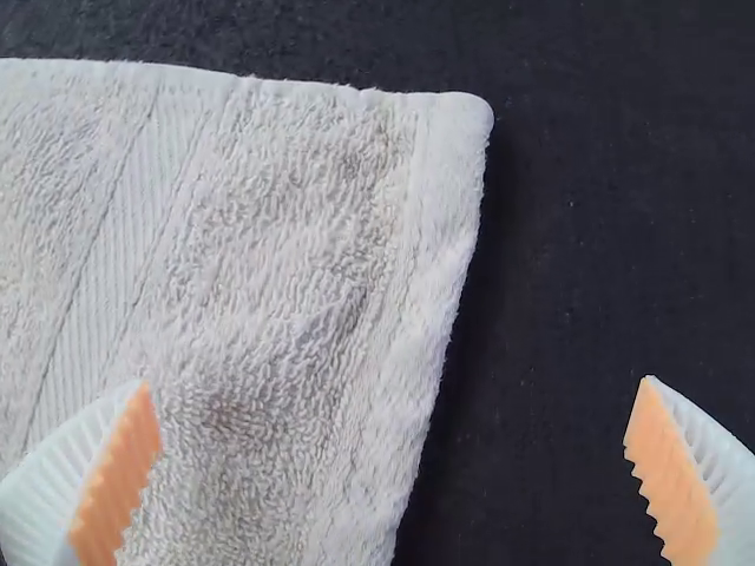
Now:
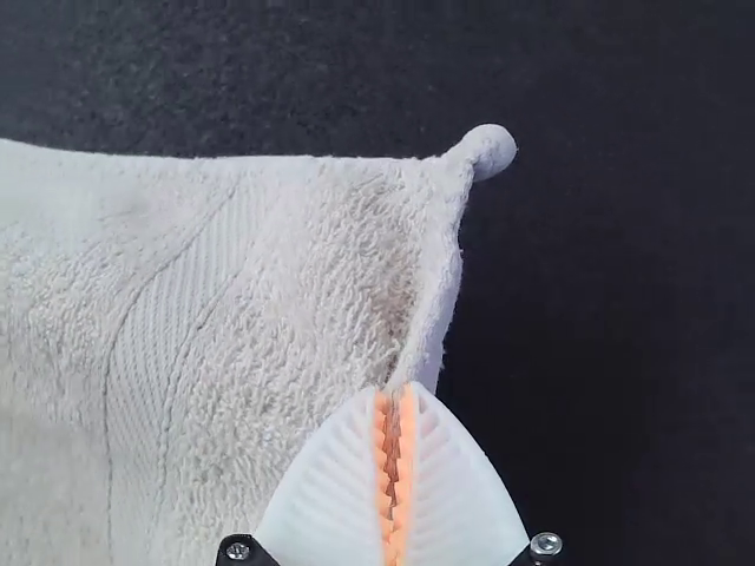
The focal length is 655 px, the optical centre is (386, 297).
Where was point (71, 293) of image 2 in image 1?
out of view
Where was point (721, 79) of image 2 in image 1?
out of view
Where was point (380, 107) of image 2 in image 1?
[271, 25]
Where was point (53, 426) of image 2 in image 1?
out of view
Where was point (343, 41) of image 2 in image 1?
out of view
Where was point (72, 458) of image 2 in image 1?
out of view
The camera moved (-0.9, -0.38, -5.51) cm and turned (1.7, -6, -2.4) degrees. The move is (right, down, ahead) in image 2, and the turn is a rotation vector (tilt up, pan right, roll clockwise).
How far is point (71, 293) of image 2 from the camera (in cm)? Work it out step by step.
In image 1: out of view, so can't triangulate
Depth ~ 19.4 cm
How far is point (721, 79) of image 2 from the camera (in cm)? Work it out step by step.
In image 1: out of view, so can't triangulate
Depth ~ 21.0 cm
